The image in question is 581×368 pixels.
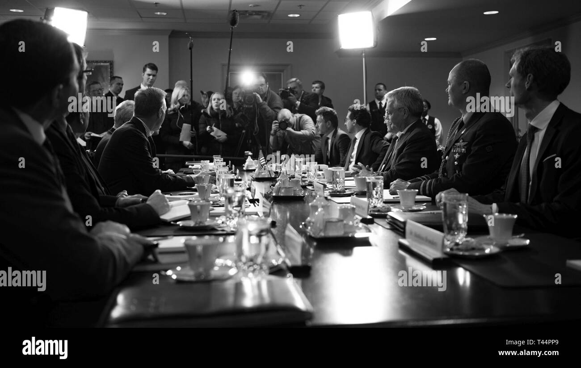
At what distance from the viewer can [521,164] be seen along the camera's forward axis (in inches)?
89.3

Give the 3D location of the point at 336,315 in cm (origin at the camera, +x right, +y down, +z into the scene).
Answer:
(8, 23, 92)

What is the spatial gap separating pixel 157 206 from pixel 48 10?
352 cm

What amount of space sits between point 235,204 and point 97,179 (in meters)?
0.90

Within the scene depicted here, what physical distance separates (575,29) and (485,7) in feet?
5.25

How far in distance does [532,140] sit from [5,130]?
6.48ft

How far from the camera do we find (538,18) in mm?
8031

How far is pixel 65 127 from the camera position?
2070 mm

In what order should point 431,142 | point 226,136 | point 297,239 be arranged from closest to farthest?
1. point 297,239
2. point 431,142
3. point 226,136

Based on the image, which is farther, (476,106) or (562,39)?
(562,39)

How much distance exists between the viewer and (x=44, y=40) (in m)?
1.15

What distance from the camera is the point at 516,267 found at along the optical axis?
1223 millimetres

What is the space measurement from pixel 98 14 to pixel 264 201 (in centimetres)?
762

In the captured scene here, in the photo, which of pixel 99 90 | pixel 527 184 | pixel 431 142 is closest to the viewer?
pixel 527 184

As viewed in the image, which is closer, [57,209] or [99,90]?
[57,209]

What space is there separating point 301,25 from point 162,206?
27.5 feet

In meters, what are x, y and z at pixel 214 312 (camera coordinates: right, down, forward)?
(-0.12, 0.21, 0.86)

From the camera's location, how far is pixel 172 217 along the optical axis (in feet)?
6.07

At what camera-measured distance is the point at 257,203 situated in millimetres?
2410

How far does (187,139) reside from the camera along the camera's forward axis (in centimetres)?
640

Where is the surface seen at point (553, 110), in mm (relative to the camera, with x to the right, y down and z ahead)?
(1095, -304, 2203)

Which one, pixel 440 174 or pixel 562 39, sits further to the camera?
pixel 562 39

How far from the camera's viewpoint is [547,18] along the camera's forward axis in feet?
26.5
